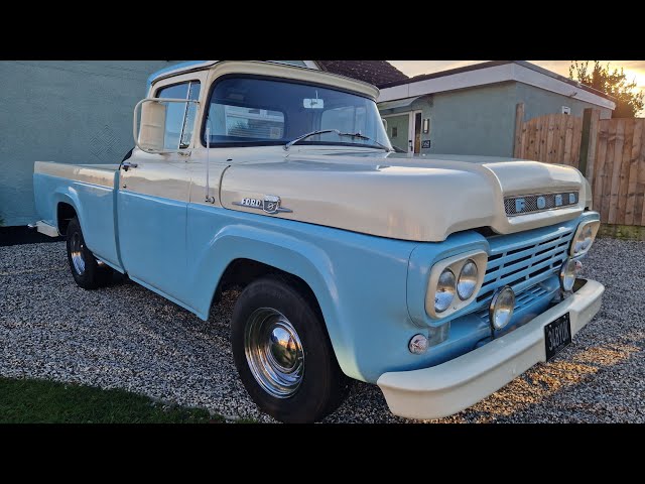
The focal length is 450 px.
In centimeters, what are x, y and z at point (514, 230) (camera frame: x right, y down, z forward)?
(93, -6, 219)

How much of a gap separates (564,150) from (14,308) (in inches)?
331

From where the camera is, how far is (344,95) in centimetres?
356

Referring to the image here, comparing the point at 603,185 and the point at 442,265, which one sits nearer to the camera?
the point at 442,265

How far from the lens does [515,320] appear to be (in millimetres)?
2445

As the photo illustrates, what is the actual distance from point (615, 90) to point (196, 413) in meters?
32.4

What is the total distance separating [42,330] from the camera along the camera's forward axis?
3902 mm

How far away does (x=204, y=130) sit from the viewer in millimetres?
3141

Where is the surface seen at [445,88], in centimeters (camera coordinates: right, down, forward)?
(311, -387, 1144)

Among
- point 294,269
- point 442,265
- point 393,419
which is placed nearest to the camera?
point 442,265

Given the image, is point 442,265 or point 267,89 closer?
point 442,265

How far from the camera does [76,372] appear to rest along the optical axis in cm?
315

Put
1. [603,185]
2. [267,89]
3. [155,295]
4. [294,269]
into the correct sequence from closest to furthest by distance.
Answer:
[294,269] → [267,89] → [155,295] → [603,185]

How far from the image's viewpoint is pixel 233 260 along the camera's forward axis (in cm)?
260

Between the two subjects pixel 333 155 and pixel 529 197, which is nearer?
pixel 529 197

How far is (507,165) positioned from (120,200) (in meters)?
3.05

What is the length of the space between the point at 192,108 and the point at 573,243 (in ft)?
8.97

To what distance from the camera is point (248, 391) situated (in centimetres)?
266

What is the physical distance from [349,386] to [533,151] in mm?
7657

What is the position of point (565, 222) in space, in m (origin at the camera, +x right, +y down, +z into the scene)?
(1.51, -0.12, 2.82)

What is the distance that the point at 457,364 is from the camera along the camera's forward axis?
1.91m

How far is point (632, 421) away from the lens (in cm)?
260

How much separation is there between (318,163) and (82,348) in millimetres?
2446
